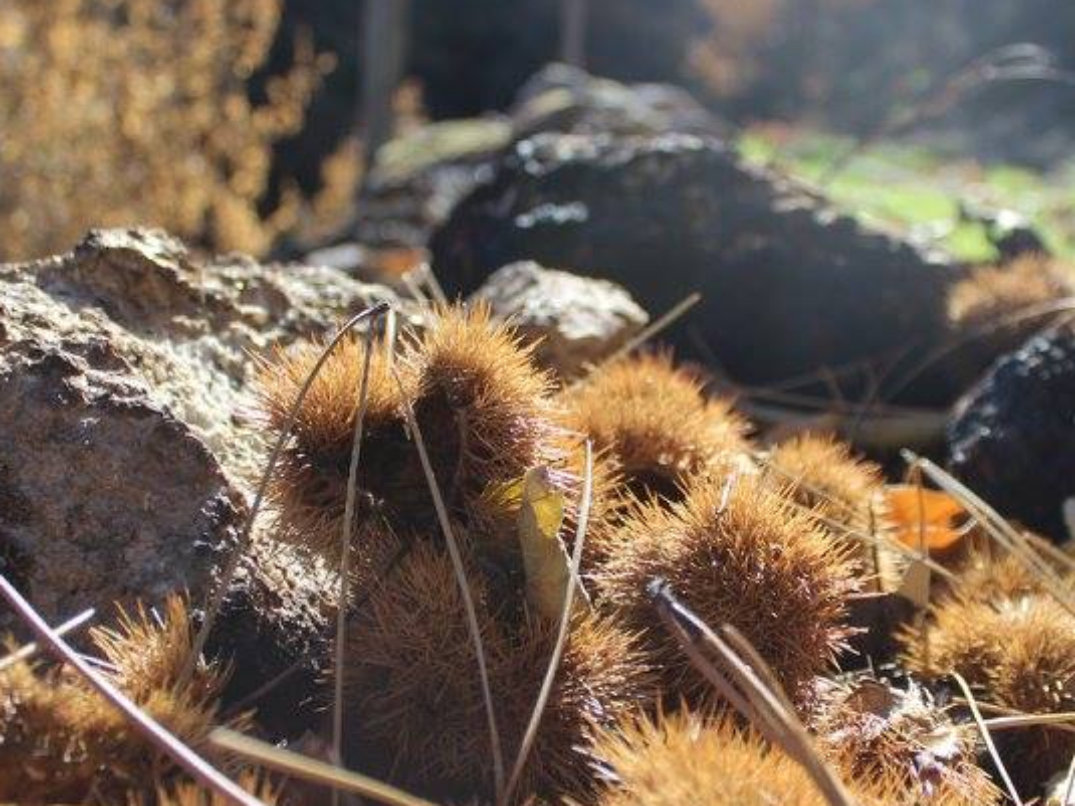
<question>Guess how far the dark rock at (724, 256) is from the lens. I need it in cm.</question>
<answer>100.8 centimeters</answer>
